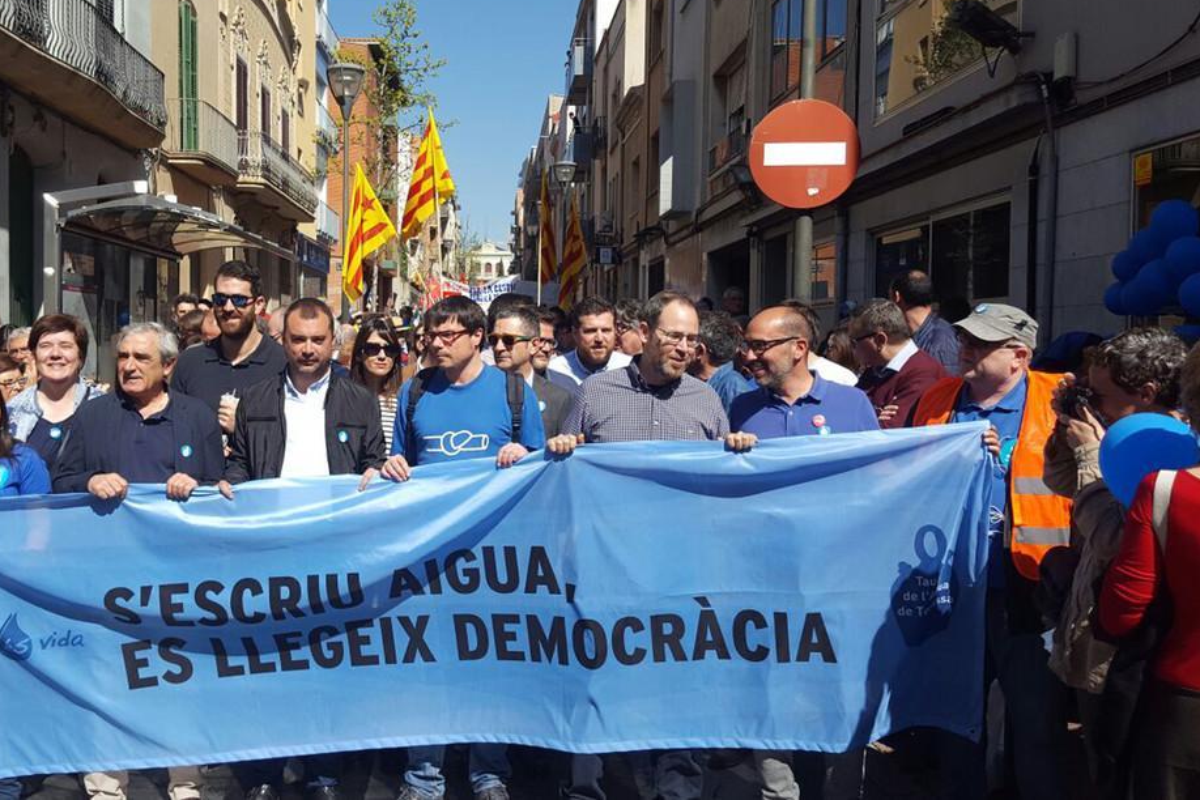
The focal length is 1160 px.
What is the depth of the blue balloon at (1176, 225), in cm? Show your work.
Endpoints: (1149, 222), (1199, 222)
Real size ≈ 27.4 cm
Apparent size = 1199 - 1149 = 50 px
Depth = focal length * real size / apparent size = 1160 * 27.4 / 50 = 635.7 cm
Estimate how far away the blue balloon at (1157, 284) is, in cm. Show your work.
Endpoints: (1155, 259), (1155, 310)
Real size ≈ 27.4 cm
Apparent size = 310 - 259 = 51 px
Depth = focal length * real size / apparent size = 1160 * 27.4 / 51 = 623.2 cm
